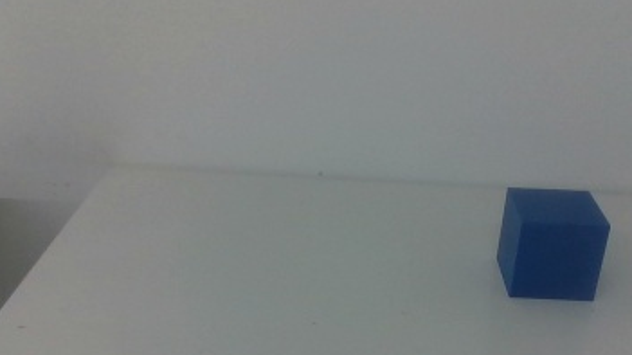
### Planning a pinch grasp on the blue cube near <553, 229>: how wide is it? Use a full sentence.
The estimated width of the blue cube near <553, 229> is 0.061m.

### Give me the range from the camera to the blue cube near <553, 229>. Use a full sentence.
The camera is separated from the blue cube near <553, 229> by 0.462m.

